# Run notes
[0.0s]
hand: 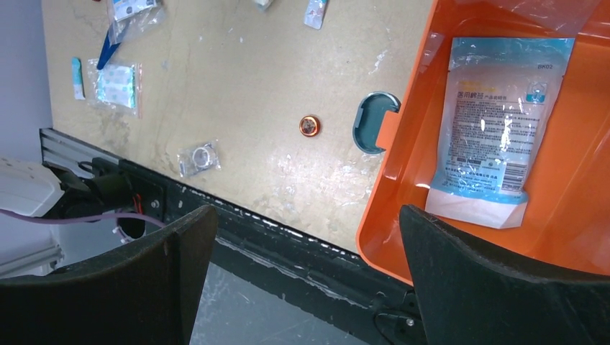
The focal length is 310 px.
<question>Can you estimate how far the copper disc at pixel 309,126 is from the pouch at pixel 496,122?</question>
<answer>~20.0 centimeters</answer>
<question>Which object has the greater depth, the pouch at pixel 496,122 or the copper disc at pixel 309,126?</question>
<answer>The copper disc</answer>
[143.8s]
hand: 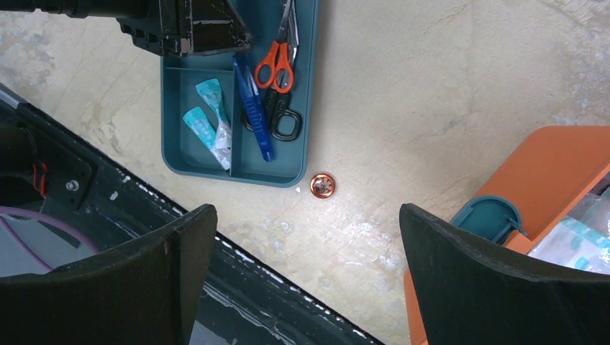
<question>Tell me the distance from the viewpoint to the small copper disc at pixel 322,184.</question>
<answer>~32.5 centimeters</answer>
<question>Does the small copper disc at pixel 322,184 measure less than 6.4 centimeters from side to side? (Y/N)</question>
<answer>Y</answer>
